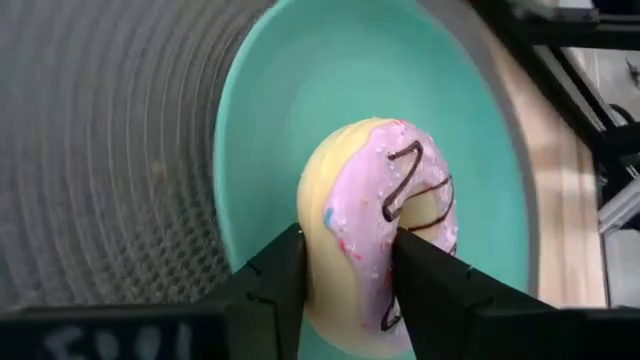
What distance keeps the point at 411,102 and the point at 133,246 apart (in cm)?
16.8

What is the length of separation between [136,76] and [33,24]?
0.106ft

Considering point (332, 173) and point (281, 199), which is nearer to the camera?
point (332, 173)

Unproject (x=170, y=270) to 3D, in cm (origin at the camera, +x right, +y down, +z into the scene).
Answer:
(-5.5, 3.1, 11.5)

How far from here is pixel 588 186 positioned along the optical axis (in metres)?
0.402

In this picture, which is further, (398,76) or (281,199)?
(398,76)

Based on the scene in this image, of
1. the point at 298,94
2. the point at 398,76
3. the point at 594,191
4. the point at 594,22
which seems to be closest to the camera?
the point at 298,94

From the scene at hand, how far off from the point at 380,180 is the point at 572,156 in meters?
0.418

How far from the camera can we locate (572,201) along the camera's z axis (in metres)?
0.363

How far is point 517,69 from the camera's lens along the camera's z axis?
1.129ft

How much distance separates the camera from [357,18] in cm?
17.5

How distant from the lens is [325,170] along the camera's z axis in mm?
97

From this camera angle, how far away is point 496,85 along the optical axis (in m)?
0.307

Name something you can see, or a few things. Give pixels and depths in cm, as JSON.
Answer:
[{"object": "teal plate", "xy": [291, 91], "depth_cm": 15.1}]

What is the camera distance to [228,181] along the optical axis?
12.1 cm

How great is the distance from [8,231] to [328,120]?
4.96 inches

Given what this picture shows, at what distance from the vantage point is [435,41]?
0.205 metres

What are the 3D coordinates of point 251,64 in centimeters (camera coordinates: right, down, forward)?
(-2.9, -4.9, 13.2)
